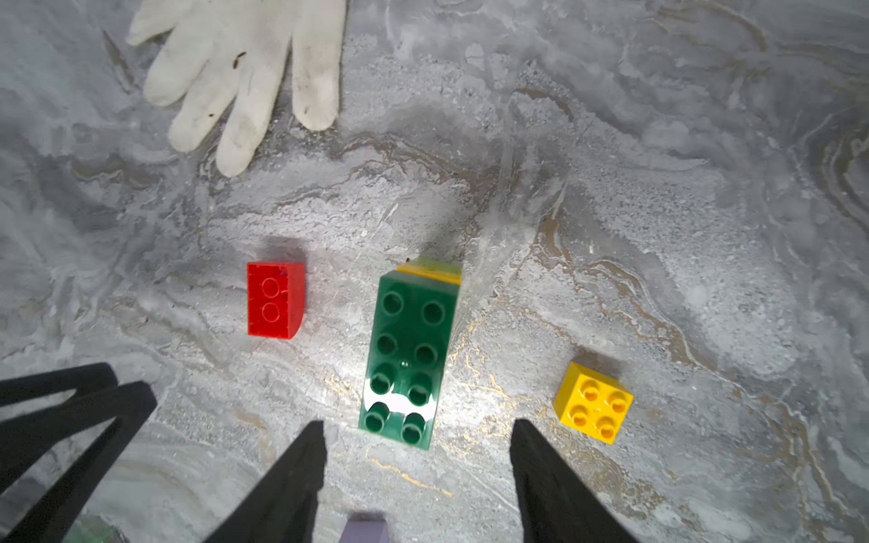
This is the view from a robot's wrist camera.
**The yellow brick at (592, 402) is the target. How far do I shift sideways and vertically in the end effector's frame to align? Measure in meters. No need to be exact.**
Go 0.10 m right and 0.06 m down.

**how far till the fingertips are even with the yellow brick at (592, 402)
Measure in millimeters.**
It's 67 mm.

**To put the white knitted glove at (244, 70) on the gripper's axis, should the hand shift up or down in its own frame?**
It's up.

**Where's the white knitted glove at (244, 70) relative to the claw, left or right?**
Looks like left.

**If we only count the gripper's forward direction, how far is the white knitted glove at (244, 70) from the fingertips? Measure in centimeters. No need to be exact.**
19 cm forward.

